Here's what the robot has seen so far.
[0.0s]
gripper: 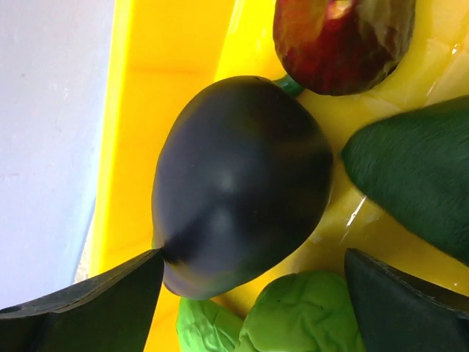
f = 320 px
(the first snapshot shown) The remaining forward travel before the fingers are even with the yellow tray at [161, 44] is 7.2 cm.
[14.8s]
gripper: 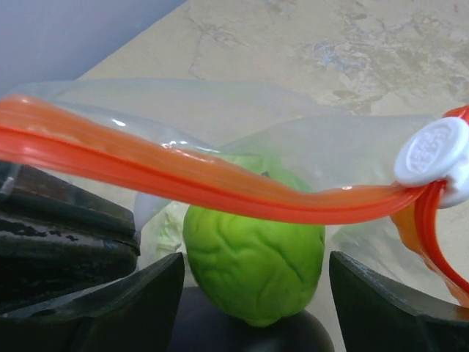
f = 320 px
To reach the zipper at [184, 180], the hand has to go left.
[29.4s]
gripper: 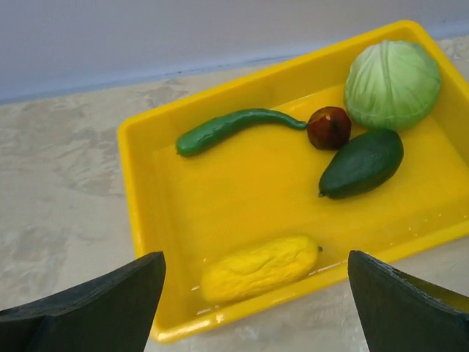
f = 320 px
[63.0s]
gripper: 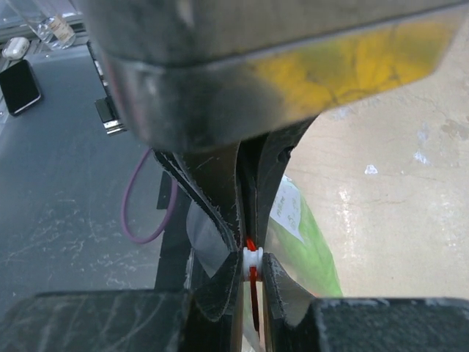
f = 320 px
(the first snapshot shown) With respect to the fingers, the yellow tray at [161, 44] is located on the left.
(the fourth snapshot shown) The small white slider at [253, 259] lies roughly 0.4 cm from the fingertips.
